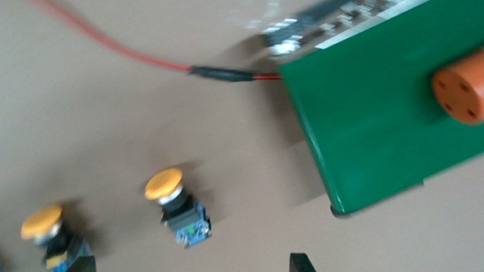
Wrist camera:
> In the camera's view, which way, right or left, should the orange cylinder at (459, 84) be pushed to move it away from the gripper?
Right.
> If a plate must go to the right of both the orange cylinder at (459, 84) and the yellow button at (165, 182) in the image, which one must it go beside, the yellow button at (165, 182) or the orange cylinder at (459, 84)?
The orange cylinder.
